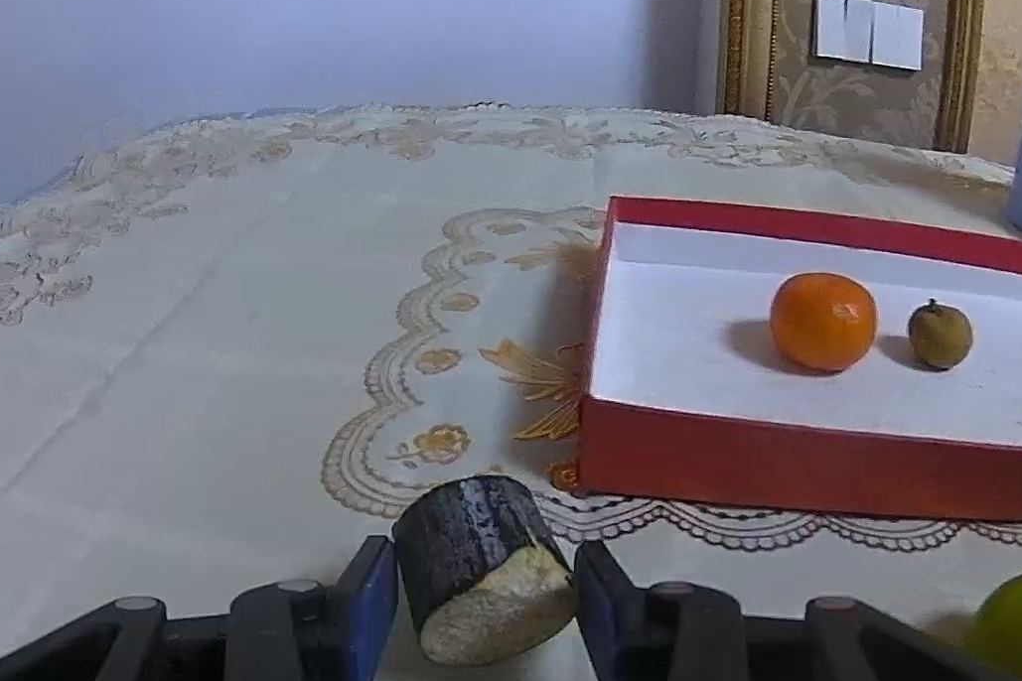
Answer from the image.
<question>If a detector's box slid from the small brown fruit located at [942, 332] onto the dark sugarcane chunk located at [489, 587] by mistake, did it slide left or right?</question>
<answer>Left</answer>
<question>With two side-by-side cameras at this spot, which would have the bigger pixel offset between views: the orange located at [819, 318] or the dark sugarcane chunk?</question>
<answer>The dark sugarcane chunk</answer>
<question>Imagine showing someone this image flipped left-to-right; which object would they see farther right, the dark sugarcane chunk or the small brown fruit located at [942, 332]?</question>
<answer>The dark sugarcane chunk</answer>
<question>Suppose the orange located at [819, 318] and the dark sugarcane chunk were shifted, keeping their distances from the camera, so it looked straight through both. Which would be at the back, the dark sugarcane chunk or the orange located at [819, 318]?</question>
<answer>The orange</answer>
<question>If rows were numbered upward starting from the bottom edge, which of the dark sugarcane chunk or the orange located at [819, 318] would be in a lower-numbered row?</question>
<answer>The dark sugarcane chunk</answer>
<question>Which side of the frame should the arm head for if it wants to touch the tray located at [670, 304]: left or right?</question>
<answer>Right</answer>
